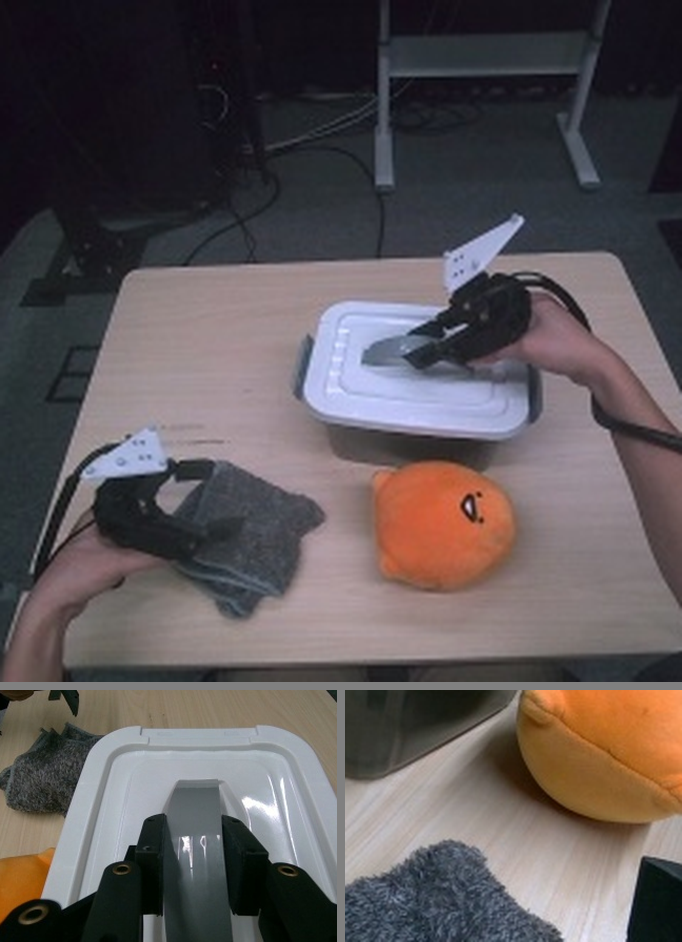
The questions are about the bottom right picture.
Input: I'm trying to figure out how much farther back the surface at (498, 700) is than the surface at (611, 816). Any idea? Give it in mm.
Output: Approx. 61 millimeters.
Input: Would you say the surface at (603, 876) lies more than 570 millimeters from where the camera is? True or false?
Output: False.
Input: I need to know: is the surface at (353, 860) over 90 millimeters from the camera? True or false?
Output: True.
